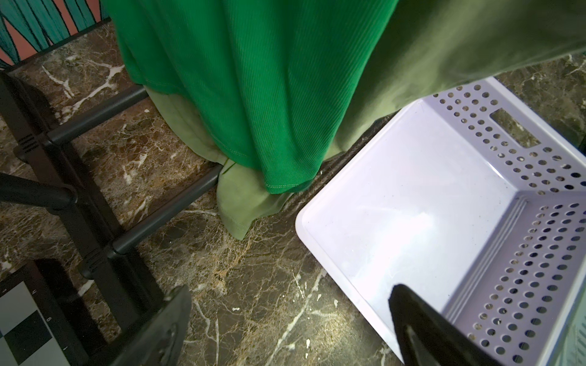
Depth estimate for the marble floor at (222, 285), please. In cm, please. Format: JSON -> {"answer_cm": 25.8}
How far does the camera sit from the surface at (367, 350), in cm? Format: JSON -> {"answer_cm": 25.4}
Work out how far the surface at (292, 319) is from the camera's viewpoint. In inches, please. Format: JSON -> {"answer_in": 10.1}
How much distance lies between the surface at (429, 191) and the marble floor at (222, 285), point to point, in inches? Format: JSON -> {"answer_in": 12.8}
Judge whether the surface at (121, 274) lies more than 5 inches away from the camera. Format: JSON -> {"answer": true}
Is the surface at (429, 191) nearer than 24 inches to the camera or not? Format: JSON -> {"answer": true}
